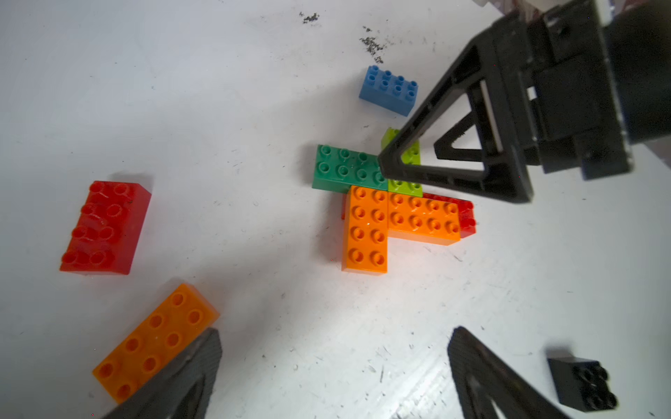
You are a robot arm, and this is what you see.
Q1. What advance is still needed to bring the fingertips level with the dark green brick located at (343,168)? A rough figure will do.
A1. 13 centimeters.

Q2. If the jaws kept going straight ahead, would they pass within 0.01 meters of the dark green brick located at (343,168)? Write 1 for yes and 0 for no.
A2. 0

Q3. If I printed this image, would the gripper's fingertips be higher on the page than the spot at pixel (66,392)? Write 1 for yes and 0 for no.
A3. 1.

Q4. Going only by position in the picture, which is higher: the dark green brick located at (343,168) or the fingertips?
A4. The dark green brick located at (343,168).

